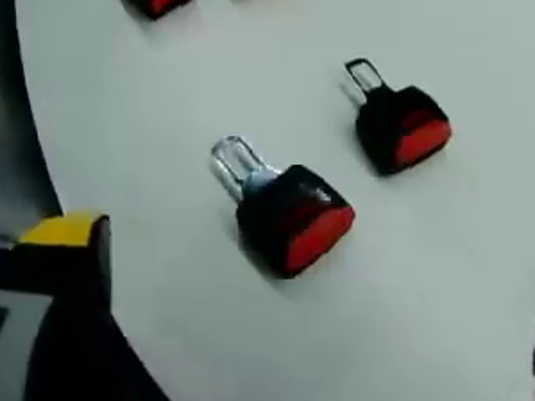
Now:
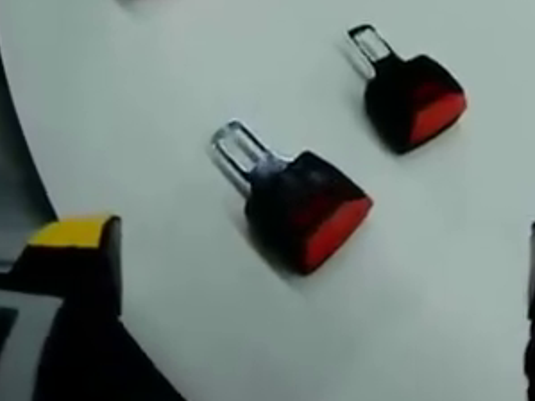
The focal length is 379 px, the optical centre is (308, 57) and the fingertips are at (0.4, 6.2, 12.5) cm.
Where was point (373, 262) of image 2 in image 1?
[358, 271]
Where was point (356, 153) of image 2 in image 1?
[345, 171]
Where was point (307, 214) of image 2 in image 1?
[292, 220]
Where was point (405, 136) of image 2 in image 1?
[391, 159]
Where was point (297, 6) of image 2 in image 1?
[300, 38]
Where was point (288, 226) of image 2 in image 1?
[274, 230]
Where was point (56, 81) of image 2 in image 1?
[73, 95]
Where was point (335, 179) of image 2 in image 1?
[321, 190]
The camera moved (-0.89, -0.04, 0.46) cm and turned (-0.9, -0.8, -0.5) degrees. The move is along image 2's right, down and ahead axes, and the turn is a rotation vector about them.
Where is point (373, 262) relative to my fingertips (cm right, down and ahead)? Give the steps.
In image 1: (358, 271)
Lens distortion: too large to triangulate
Estimated depth: about 17.2 cm
Right of the camera: about 3.3 cm
Down from the camera: about 10.5 cm
From the fingertips = (right, down, depth) - fingertips = (3.3, 10.5, 17.2) - (0.4, 6.2, 12.5) = (2.9, 4.3, 4.7) cm
Between the fingers? no
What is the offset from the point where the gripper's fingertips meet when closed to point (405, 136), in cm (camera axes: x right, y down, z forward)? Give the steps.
In image 1: (391, 159)
Lens distortion: too large to triangulate
Estimated depth: about 20.1 cm
Right of the camera: about 5.3 cm
Down from the camera: about 4.4 cm
From the fingertips = (right, down, depth) - fingertips = (5.3, 4.4, 20.1) - (0.4, 6.2, 12.5) = (4.9, -1.8, 7.6) cm
Between the fingers? no
